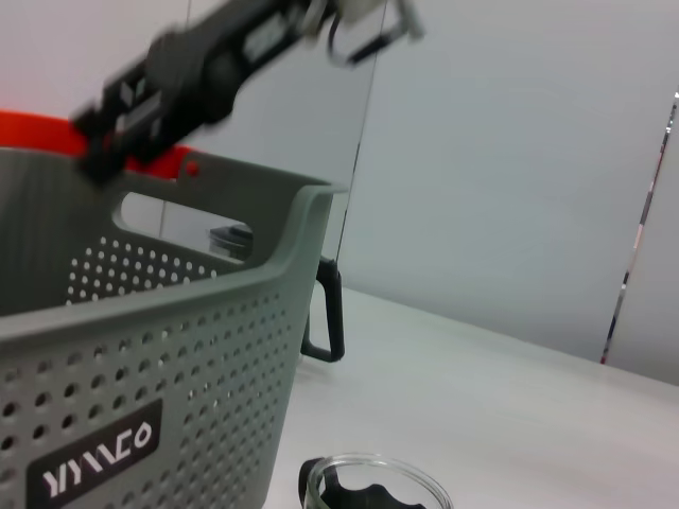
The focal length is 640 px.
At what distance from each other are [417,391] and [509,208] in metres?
0.365

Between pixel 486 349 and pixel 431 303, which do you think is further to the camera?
pixel 431 303

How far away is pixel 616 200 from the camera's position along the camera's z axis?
819mm

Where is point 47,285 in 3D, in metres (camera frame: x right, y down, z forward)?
(-0.197, 0.019, 0.451)

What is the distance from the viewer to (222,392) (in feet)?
0.916

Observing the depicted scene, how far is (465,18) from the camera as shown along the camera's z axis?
33.63 inches

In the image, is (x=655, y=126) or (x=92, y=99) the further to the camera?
(x=655, y=126)

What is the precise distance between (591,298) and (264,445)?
2.063 feet

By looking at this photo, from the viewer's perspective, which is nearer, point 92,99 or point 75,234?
point 75,234

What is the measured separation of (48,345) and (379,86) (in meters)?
0.783

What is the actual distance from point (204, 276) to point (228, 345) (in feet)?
0.495

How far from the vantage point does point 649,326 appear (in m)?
0.824

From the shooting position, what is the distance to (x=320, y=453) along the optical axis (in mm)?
456

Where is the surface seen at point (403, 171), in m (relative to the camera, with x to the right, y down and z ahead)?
(0.100, -0.124, 0.910)

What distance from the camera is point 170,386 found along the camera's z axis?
24.2cm

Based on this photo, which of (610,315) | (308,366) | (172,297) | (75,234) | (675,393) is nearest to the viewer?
(172,297)

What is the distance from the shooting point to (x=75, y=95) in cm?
48.7

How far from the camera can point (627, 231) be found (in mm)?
819

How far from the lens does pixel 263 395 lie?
32.0cm

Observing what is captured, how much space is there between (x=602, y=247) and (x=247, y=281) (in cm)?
68.5

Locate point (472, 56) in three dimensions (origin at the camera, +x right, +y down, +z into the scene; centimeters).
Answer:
(18.4, -26.7, 85.8)

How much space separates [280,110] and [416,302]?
344 mm

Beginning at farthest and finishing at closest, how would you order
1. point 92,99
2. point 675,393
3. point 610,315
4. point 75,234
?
point 610,315, point 675,393, point 92,99, point 75,234
